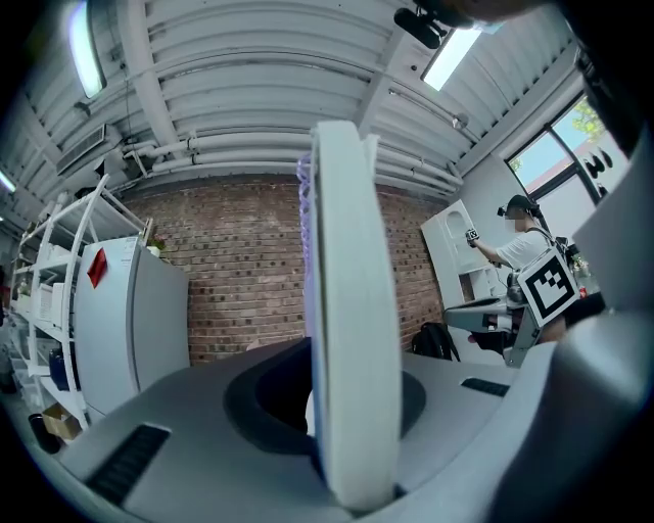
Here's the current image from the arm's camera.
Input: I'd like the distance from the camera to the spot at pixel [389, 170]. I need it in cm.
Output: 148.7 centimetres
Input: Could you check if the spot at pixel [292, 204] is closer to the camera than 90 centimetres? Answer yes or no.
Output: no
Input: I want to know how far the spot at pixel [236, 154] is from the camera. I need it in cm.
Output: 106.9 centimetres
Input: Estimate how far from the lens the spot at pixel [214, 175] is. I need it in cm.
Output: 124.8 centimetres
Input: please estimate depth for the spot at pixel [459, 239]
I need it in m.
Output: 1.194 metres
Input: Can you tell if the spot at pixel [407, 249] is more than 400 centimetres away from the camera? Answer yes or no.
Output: no
